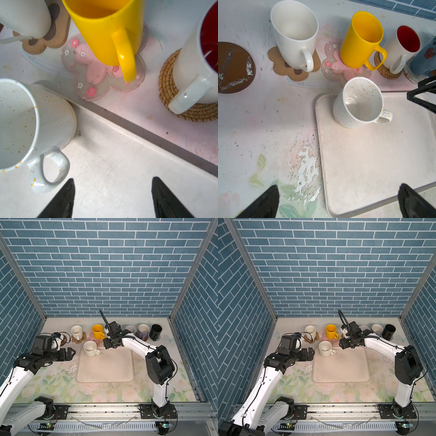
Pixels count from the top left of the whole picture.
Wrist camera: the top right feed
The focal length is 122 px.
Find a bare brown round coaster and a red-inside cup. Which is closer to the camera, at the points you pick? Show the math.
Bare brown round coaster: at (223, 66), depth ~ 25.5 cm
Red-inside cup: at (402, 49), depth ~ 32.0 cm
Depths: 25.5 < 32.0
Closer to the camera: bare brown round coaster
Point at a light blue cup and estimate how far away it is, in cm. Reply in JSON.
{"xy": [428, 60], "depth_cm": 35.5}
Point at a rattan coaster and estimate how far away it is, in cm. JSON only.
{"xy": [385, 71], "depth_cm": 39.2}
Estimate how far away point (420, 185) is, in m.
0.343
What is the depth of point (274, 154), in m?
0.257
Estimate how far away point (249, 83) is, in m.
0.267
